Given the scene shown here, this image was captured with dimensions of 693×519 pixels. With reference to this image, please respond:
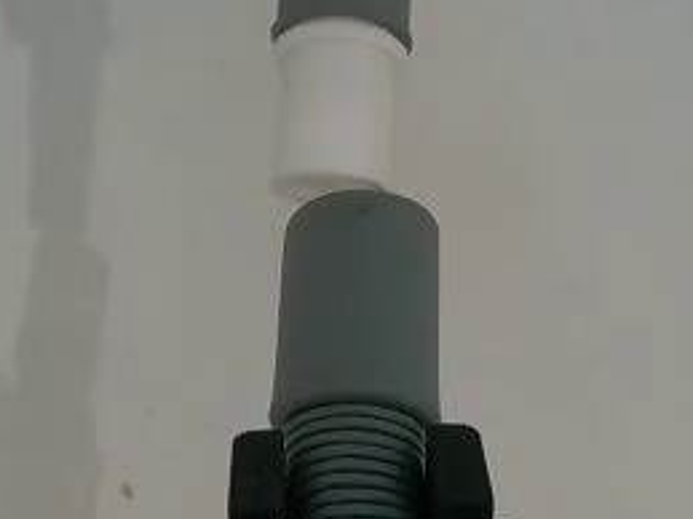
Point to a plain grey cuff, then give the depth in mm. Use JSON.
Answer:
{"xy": [357, 303], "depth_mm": 164}

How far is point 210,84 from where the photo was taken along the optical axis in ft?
1.11

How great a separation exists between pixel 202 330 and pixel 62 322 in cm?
5.0

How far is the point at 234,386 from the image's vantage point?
12.20 inches

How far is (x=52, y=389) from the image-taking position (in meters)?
0.26

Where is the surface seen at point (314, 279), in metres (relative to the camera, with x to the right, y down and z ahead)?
(-0.005, 0.003, 0.167)

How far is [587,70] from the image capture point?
0.41 metres

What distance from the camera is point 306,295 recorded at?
167 millimetres

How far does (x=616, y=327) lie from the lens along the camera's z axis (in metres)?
0.38

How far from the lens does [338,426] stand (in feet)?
0.51

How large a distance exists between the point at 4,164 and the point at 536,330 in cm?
19.9

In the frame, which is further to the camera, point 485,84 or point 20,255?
point 485,84

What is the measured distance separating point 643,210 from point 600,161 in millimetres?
24

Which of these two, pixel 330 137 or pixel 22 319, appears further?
pixel 22 319

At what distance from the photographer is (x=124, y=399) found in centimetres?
27.6

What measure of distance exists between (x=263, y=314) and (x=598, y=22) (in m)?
0.18

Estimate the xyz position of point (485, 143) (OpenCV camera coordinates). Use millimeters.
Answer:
(51, -42, 396)

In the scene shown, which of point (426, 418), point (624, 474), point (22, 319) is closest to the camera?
point (426, 418)
